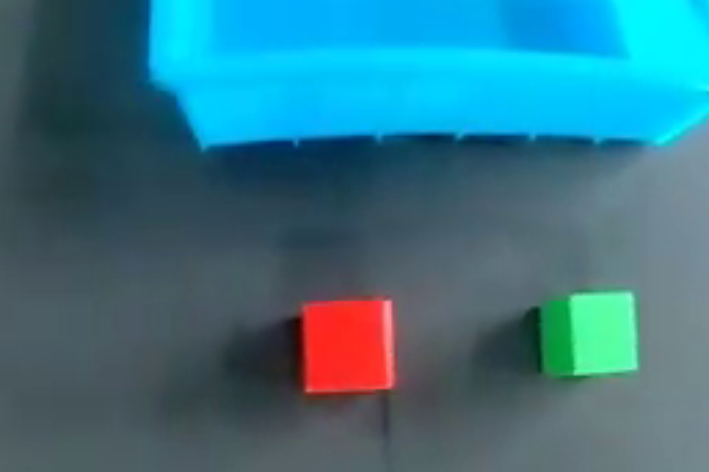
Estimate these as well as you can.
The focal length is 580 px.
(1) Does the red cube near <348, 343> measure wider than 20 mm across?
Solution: Yes.
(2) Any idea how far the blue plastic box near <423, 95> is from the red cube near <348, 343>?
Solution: 91 mm.
